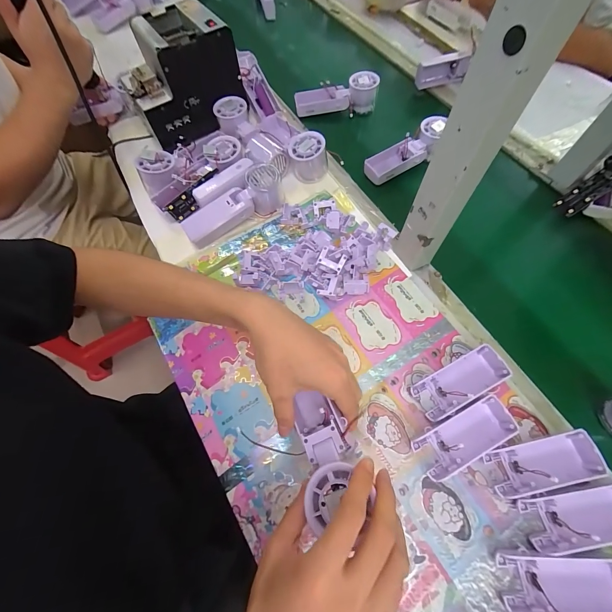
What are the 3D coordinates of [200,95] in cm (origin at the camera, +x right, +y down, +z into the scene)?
(-18.2, -36.2, 50.7)

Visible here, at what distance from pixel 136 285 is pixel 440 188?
1.046 ft

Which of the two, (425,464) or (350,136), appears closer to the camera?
(425,464)

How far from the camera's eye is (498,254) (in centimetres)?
60.1

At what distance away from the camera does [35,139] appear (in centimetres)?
49.4

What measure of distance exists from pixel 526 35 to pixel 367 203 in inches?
12.10

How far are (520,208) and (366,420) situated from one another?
0.513 metres

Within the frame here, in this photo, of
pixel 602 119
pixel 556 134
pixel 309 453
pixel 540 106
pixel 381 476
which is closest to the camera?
pixel 381 476

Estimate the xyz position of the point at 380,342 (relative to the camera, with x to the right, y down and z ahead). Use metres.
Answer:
(0.096, 0.048, 0.380)

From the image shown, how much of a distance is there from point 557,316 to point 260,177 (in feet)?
1.926

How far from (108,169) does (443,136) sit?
881 millimetres

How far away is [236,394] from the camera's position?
359 millimetres

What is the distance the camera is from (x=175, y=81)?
47.8cm

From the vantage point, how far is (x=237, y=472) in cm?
33.0

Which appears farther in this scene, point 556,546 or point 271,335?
point 556,546

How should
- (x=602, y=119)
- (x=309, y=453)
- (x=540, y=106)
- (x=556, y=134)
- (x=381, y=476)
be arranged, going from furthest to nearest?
1. (x=540, y=106)
2. (x=556, y=134)
3. (x=602, y=119)
4. (x=309, y=453)
5. (x=381, y=476)

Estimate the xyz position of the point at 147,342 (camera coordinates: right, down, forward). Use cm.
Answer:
(-57.8, 13.2, 106.9)

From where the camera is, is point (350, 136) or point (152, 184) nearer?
point (152, 184)

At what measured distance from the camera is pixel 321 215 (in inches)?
17.83

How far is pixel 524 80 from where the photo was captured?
0.210 m

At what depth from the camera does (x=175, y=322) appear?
0.406 metres

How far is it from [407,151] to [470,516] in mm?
536

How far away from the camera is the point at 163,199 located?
455 millimetres
